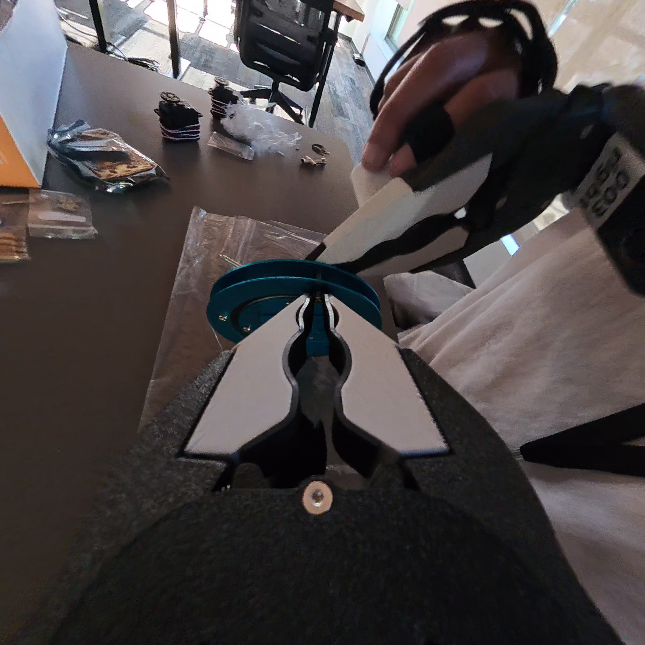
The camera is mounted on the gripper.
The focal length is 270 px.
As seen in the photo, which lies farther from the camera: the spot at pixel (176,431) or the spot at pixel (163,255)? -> The spot at pixel (163,255) is further.
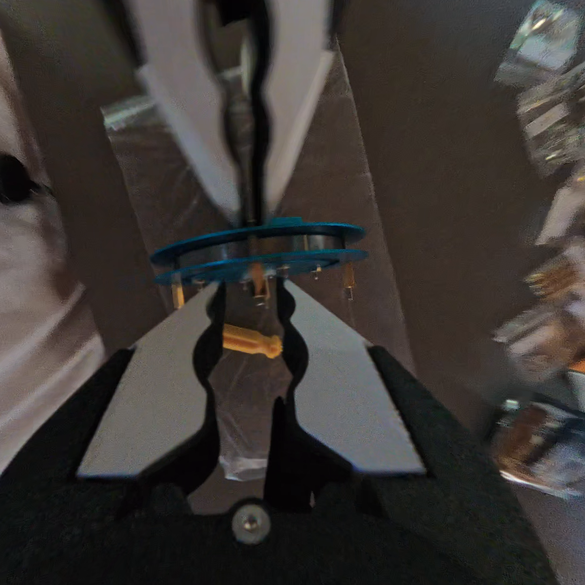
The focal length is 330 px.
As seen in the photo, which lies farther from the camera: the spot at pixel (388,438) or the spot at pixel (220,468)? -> The spot at pixel (220,468) is further.
